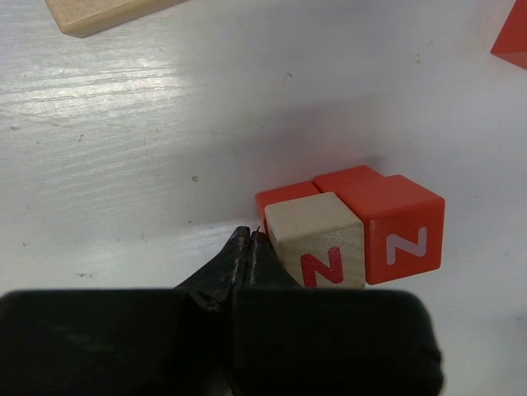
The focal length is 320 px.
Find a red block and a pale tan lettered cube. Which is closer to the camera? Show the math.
Red block: pixel (509, 47), depth ≈ 14.6 cm
Pale tan lettered cube: pixel (315, 234), depth ≈ 10.8 cm
Compare the depths: 10.8 < 14.6
Closer to the camera: pale tan lettered cube
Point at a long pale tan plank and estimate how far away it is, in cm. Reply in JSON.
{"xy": [81, 18], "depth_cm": 11.3}
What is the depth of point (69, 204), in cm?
15.0
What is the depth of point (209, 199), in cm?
16.0
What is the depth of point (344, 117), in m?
0.155
